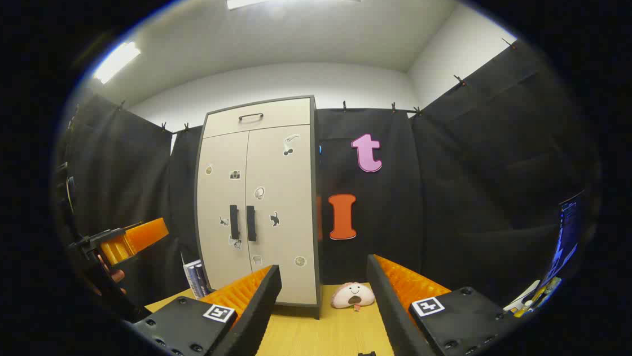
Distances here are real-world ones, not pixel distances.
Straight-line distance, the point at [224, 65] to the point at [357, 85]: 1.99 m.
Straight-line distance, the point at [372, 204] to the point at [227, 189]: 1.01 m.
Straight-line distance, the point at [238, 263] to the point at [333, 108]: 1.47 m.
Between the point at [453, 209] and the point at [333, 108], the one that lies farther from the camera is the point at [333, 108].
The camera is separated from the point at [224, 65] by 1.94 m.
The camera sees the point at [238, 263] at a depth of 0.62 m.
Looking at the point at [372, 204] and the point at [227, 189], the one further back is the point at [372, 204].
